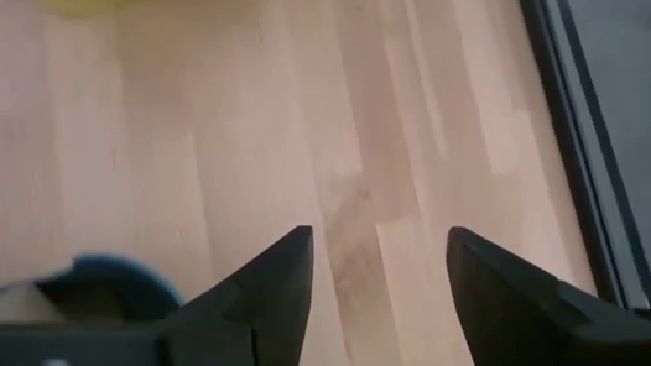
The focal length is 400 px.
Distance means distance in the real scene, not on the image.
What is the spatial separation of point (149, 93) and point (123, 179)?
0.07 m

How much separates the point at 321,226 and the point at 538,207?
0.24 metres

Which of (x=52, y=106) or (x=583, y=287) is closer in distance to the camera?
(x=52, y=106)

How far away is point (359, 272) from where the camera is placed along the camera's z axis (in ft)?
1.14

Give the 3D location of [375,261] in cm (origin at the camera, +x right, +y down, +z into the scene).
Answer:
(4.5, 7.0, 35.5)

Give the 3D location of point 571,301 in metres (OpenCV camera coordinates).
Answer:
(0.041, 0.020, 0.065)

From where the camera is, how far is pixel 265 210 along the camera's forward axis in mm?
336

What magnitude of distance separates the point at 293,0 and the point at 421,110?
0.16m

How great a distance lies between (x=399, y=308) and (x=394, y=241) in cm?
5.9

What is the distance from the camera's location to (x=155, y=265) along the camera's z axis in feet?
0.99

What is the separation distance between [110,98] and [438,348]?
34.5 centimetres

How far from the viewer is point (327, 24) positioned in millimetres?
392

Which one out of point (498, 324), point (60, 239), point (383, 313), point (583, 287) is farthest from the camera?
point (583, 287)

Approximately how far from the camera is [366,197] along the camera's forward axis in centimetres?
36.5

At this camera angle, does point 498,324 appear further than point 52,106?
No

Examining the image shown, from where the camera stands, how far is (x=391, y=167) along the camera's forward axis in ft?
1.25

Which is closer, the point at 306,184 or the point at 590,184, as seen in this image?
the point at 306,184

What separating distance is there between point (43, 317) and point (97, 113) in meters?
0.16

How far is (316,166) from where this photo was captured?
1.173 ft

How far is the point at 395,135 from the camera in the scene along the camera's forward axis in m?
0.39

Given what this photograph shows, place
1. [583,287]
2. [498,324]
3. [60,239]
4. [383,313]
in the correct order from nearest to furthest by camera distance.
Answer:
[498,324] → [60,239] → [383,313] → [583,287]

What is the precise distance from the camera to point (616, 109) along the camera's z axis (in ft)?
6.06

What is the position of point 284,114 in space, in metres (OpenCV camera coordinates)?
(-0.036, -0.061, 0.359)
